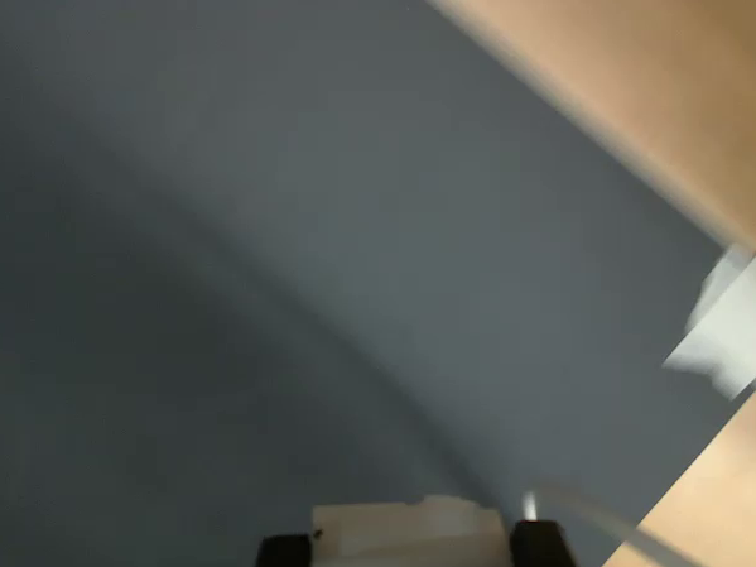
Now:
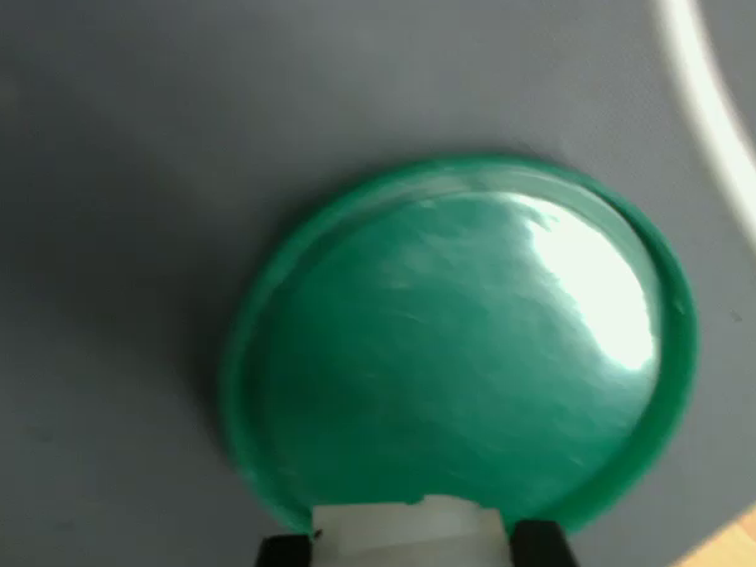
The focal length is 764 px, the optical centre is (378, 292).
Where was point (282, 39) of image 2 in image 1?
[137, 528]
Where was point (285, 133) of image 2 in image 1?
out of view
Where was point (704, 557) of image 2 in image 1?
out of view
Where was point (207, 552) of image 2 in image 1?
out of view
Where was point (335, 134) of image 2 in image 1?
out of view
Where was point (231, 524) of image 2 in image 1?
out of view
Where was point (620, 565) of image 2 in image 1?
out of view
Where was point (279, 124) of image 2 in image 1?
out of view
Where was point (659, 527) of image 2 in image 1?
out of view
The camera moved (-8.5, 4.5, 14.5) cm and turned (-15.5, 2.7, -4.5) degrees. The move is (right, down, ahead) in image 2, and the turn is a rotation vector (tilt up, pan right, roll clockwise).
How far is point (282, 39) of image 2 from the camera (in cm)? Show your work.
Same point in image 1: (137, 528)
Lens distortion: small
With the camera's turn undone = (137, 528) rotated by (15.5, -2.7, 4.5) degrees = (98, 296)
Shift in y = 296 - 39 = 257 px
Pixels from centre = 296 - 292 = 4 px
Depth = (focal length * move down - pixels from centre * move ahead) / shift = (764 * 4.5 - 4 * 14.5) / 257 = (3438 - 58) / 257 = 3380 / 257 = 13.2 cm
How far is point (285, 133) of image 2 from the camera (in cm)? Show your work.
Same point in image 1: out of view, so can't triangulate
Depth by eye ~ 14.1 cm
